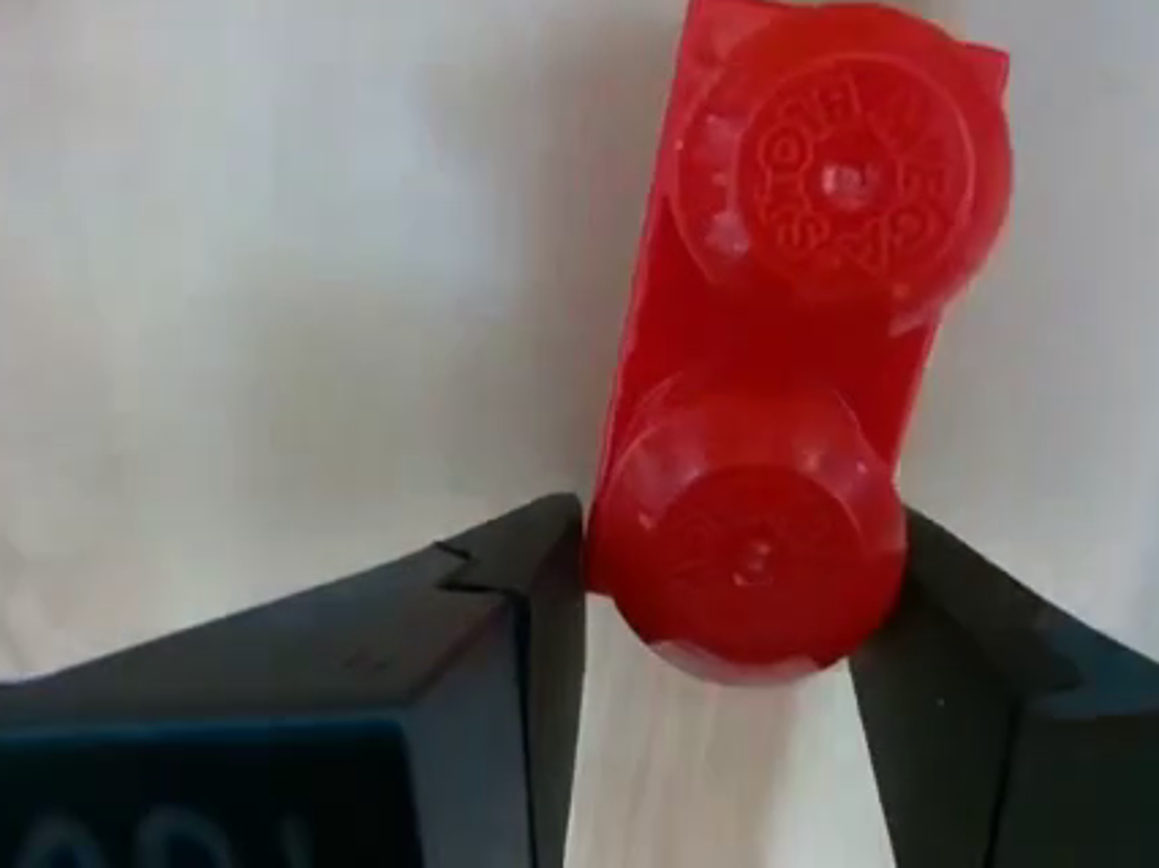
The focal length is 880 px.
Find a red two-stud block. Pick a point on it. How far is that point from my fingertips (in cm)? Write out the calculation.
Where the fingertips would meet: at (707, 539), depth ~ 11.0 cm
Red two-stud block: at (831, 164), depth ~ 7.4 cm
Ahead = object depth - fingertip depth = 7.4 - 11.0 = -3.6 cm
Right of the fingertips ~ 0.7 cm
Down from the fingertips ~ -3.8 cm
Straight-line distance = sqrt(ahead**2 + right**2 + down**2) = sqrt((-3.6)**2 + 0.7**2 + (-3.8)**2) = 5.3 cm
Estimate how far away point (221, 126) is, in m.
0.10
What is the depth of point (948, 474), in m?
0.11
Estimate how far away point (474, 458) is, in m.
0.11
